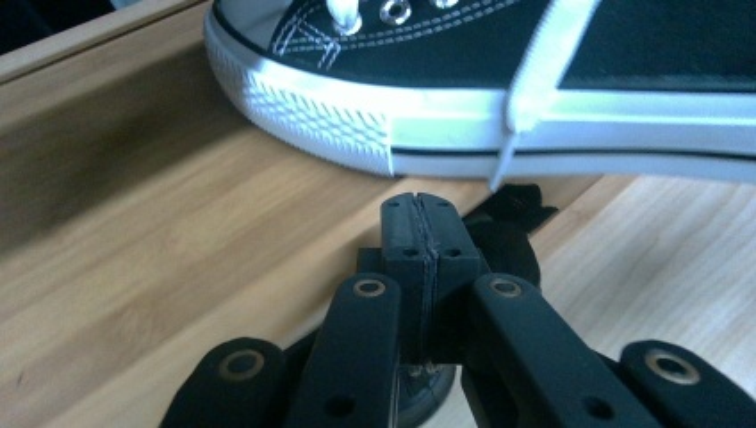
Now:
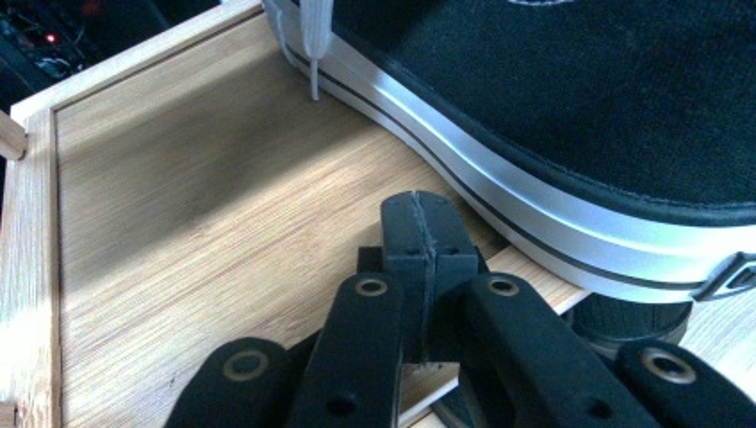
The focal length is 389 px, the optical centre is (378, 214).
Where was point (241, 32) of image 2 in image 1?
[115, 48]
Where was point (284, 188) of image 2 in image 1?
[147, 192]
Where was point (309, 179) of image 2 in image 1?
[172, 183]
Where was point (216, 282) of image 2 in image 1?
[73, 282]
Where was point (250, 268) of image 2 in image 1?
[109, 266]
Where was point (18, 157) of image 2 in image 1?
out of view
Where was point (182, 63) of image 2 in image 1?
[49, 77]
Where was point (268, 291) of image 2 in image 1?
[125, 285]
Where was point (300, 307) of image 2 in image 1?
[155, 296]
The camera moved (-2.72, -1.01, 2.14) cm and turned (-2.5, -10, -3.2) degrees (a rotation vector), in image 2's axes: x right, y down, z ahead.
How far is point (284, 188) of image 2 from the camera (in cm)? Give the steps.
Match in image 1: (147, 192)
Lens distortion: small
With the camera's turn undone = (147, 192) rotated by (2.5, 10, 3.2) degrees = (232, 167)
Parallax in x = 232 - 284 = -52 px
Pixels from centre = 232 - 378 = -146 px
Depth = (focal length * move right - pixels from centre * move ahead) / parallax = (389 * (-2.72) - (-146) * 2.14) / (-52) = (-1058.08 - (-312.44)) / (-52) = -745.64 / (-52) = 14.3 cm
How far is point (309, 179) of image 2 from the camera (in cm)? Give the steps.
Match in image 1: (172, 183)
Lens distortion: small
With the camera's turn undone = (172, 183) rotated by (2.5, 10, 3.2) degrees = (254, 160)
Parallax in x = 254 - 309 = -55 px
Pixels from centre = 254 - 378 = -124 px
Depth = (focal length * move right - pixels from centre * move ahead) / parallax = (389 * (-2.72) - (-124) * 2.14) / (-55) = (-1058.08 - (-265.36)) / (-55) = -792.72 / (-55) = 14.4 cm
